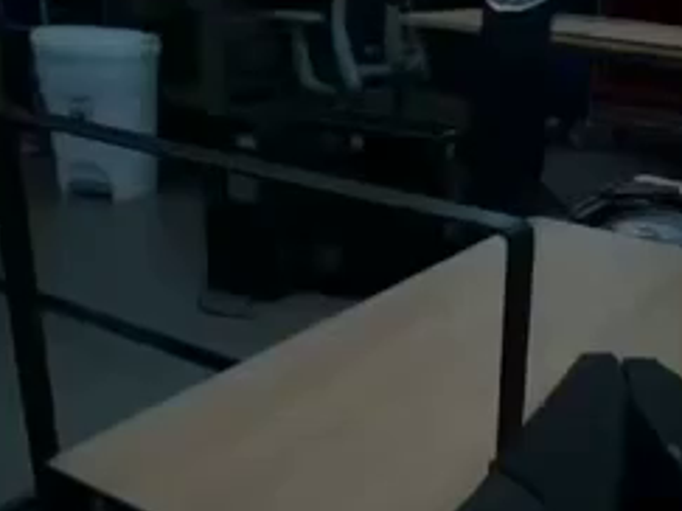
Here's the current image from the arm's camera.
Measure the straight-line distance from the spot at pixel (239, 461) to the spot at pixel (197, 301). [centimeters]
Approximately 254.9 cm.

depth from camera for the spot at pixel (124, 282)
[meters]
Approximately 3.050 m.

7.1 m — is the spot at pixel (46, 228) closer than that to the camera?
Yep.

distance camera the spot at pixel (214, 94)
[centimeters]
Approximately 402.2 cm.

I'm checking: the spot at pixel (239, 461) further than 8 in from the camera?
Yep.

